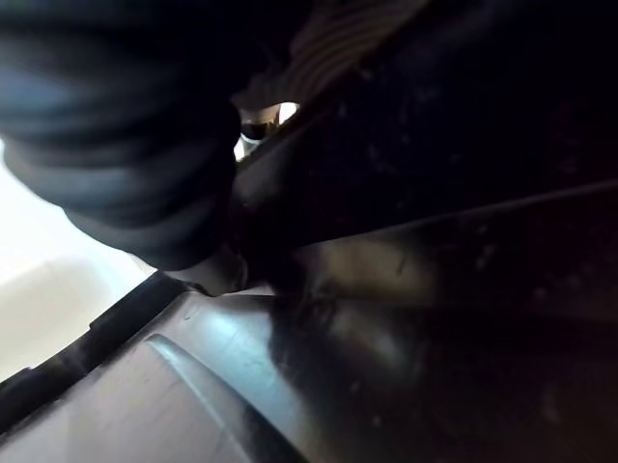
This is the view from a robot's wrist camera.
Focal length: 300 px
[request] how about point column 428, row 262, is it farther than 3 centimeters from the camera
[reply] yes
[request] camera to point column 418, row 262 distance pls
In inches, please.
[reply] Close to 2.9 inches.
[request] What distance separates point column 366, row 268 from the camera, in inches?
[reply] I'd estimate 3.4 inches.
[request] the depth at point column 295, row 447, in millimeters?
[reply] About 63 millimeters.
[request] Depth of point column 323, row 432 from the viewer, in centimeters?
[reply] 6.1 centimeters, roughly.
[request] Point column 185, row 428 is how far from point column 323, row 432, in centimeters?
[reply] I'd say 4.1 centimeters.
